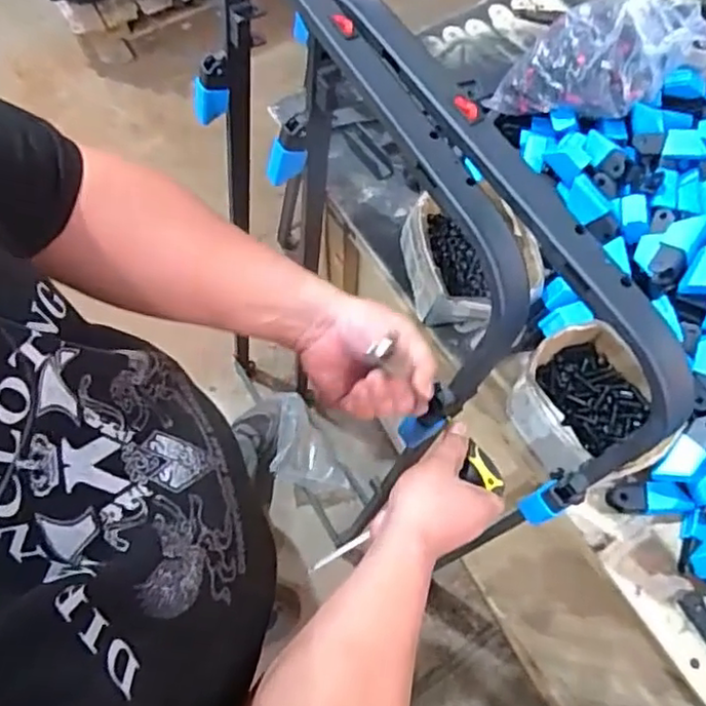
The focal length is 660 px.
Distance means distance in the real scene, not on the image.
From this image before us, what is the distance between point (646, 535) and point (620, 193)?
399 mm

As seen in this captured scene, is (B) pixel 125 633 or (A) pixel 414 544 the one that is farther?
(A) pixel 414 544

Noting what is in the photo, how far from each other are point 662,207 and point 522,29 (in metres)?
0.389

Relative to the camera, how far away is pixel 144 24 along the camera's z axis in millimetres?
1980

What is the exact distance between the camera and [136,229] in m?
0.479

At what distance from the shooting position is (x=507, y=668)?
1.404m

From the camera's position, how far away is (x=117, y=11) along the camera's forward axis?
1877mm

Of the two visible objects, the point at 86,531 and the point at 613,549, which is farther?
the point at 613,549

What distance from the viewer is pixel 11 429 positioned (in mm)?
307

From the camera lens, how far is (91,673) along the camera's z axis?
0.271 metres

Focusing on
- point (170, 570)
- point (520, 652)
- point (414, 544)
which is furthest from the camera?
point (520, 652)

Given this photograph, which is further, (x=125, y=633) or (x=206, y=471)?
(x=206, y=471)

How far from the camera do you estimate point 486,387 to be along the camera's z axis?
79.2 cm

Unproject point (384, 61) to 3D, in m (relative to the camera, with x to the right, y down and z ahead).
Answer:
(0.026, -0.245, 0.556)

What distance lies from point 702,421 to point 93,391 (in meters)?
0.606

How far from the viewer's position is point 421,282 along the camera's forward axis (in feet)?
2.534

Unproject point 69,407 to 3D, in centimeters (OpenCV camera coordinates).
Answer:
(-15.0, 2.9, 35.0)

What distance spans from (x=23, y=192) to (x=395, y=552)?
350 mm

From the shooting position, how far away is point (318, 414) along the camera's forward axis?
154.4 cm

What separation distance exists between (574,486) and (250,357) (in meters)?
1.080

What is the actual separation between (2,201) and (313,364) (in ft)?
0.900

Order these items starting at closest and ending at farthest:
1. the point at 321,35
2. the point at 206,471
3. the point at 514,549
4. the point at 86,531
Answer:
the point at 86,531 < the point at 206,471 < the point at 321,35 < the point at 514,549

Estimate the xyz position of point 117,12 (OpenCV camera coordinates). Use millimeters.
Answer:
(-669, -967, 1878)
